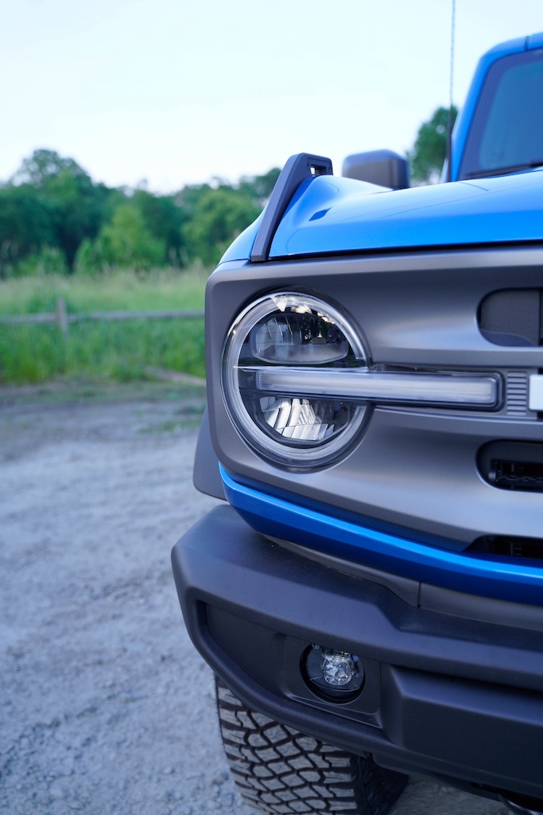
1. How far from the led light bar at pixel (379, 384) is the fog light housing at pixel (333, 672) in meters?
0.44 m
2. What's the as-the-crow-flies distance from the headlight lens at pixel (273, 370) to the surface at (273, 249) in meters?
0.18 m
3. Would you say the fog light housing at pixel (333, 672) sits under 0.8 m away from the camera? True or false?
False
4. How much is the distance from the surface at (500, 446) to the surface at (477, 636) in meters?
0.26 m
